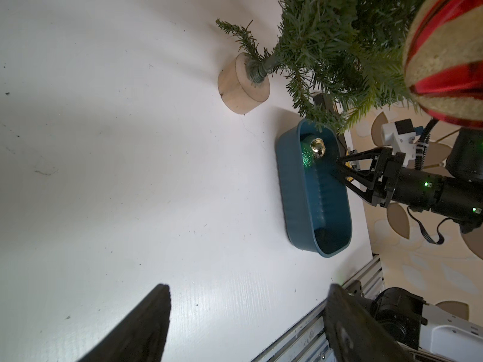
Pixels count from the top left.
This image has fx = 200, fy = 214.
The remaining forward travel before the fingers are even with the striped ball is 2 in.
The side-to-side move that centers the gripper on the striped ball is 4 in to the right.
